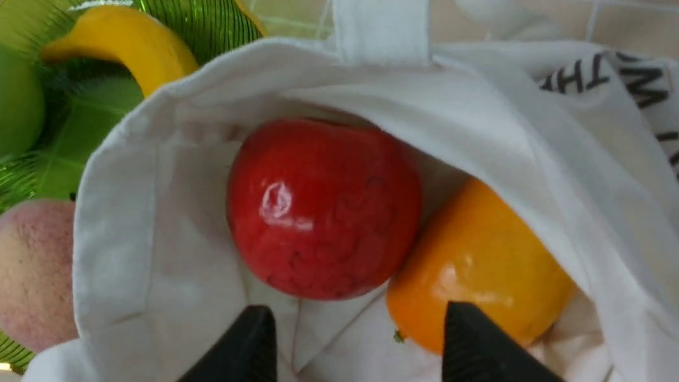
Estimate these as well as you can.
what depth is the apple seen at column 323, row 207 at
Answer:
Its depth is about 19.5 cm.
distance the surface at column 327, row 154 and the apple seen at column 323, row 207
Answer:
Looks like 1.8 cm.
From where this photo was taken, how far away is the surface at column 156, row 0?
Answer:
Roughly 31.8 cm from the viewpoint.
Which has the larger distance to the camera, the surface at column 436, row 104 or the surface at column 2, row 117?
Answer:
The surface at column 2, row 117 sits farther back.
Camera distance of the surface at column 445, row 226?
Answer:
It's 22.4 cm away.
What's the camera's distance to the surface at column 327, row 154?
Answer:
Somewhere near 19.6 cm.
